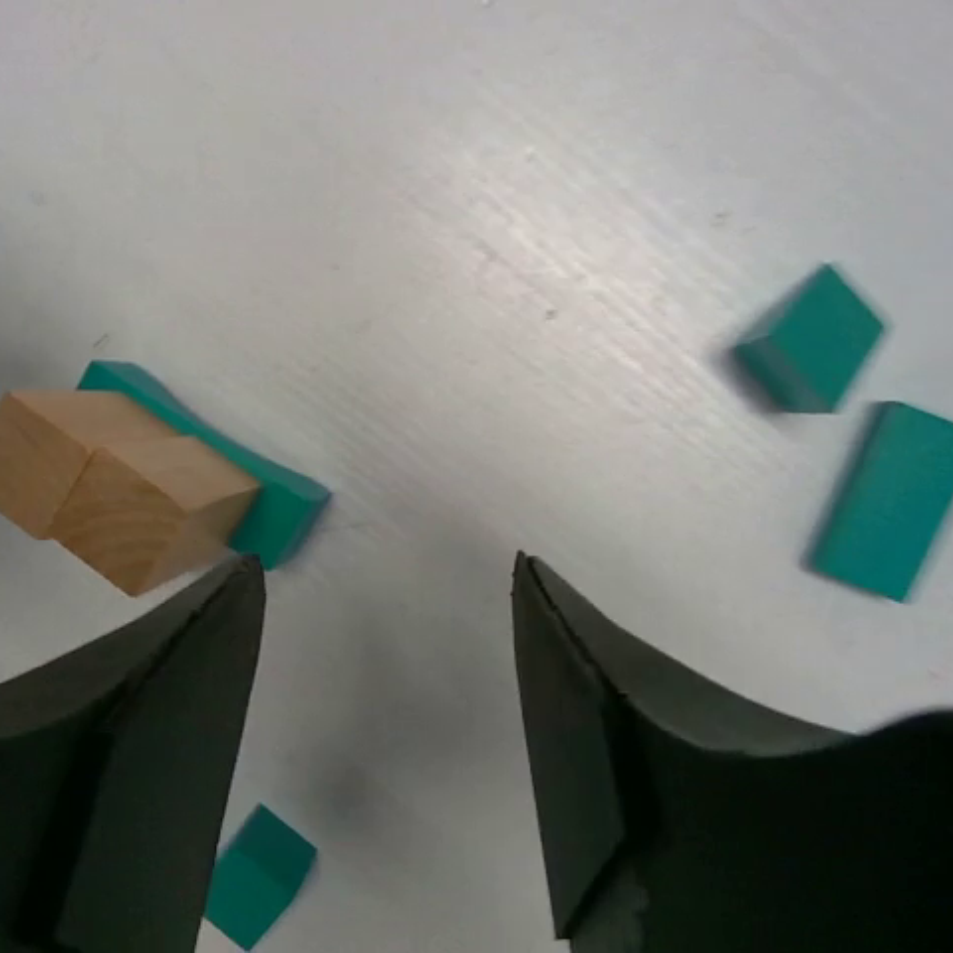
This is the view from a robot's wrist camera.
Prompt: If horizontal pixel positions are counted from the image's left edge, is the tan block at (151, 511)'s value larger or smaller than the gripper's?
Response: smaller

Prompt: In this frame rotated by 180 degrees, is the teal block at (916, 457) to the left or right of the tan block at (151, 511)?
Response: left

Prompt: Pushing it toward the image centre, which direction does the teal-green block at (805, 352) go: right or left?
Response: left

